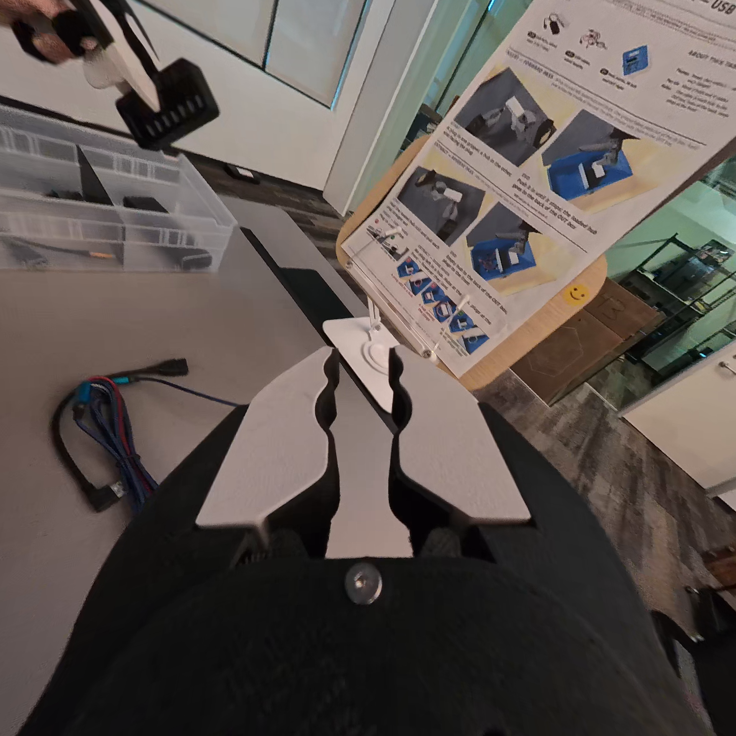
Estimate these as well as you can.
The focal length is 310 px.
From where the picture was taken, the grey table at x=139, y=318 is about 0.40 m away.
Along the camera's viewing axis, the spot at pixel x=390, y=39 is 2.64 m out.
The vector from the spot at pixel x=550, y=97 to the grey table at x=139, y=318 has a length of 0.57 m.
The nearer to the camera, of the spot at pixel x=550, y=97 and the spot at pixel x=731, y=432, is the spot at pixel x=550, y=97.
In this image, the depth of the spot at pixel x=572, y=92 is roughly 0.35 m.
In camera coordinates, the spot at pixel x=620, y=442 has a depth of 2.78 m.
